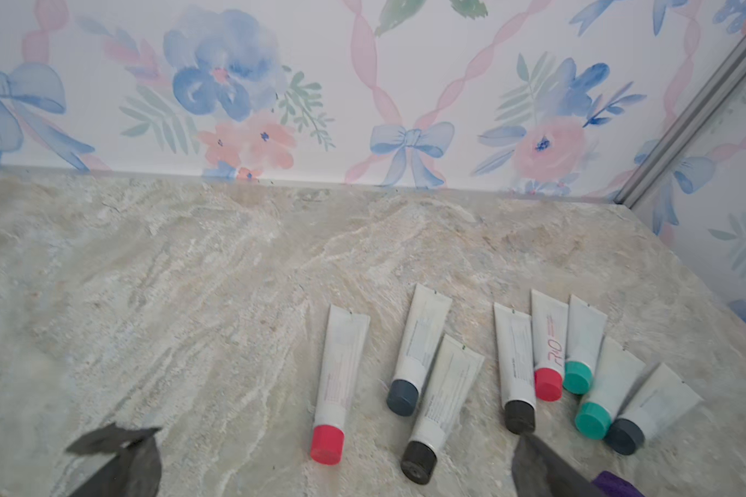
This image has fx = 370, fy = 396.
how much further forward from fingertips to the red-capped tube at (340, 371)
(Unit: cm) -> 18.6 cm
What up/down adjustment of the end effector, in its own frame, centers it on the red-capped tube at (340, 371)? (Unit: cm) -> down by 16.9 cm
